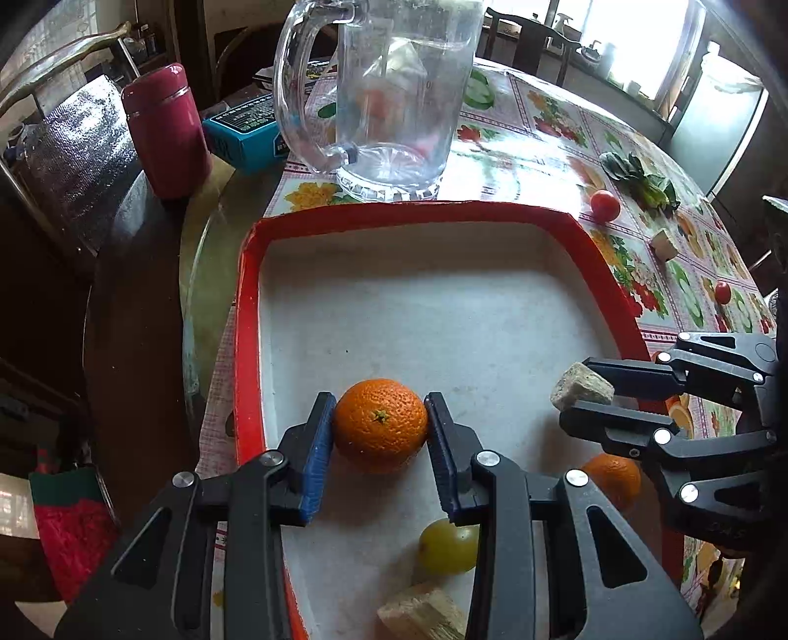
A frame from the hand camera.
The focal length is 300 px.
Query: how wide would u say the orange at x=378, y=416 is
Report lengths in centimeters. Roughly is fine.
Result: 3cm
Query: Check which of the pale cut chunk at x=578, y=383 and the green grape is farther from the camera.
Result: the pale cut chunk
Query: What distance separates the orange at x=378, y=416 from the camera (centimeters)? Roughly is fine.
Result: 10cm
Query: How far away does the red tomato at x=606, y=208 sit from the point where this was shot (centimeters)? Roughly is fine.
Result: 21cm
